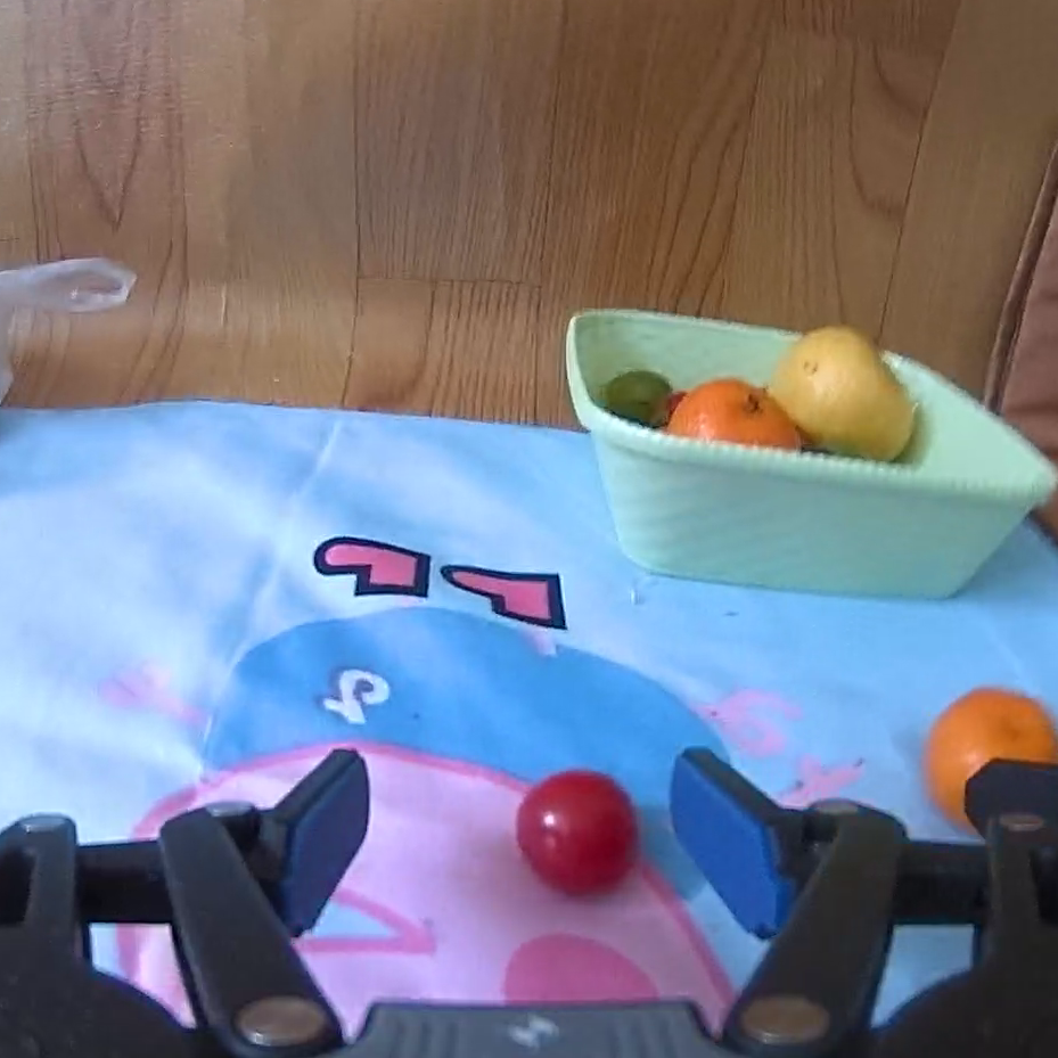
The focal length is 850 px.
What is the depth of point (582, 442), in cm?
35.5
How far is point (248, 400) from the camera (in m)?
0.374
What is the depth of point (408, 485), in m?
0.309
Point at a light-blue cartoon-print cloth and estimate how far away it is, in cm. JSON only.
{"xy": [79, 529], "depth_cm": 26.5}
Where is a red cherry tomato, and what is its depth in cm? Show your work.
Location: (576, 830)
Opposite edges: (515, 834), (639, 834)
Span in pixels = 639 - 515 = 124 px
Physical span ~ 2.5 cm
Distance from the camera = focal length * physical span / span in pixels = 850 * 2.5 / 124 = 17.1 cm
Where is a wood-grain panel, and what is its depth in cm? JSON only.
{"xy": [398, 73], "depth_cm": 32.4}
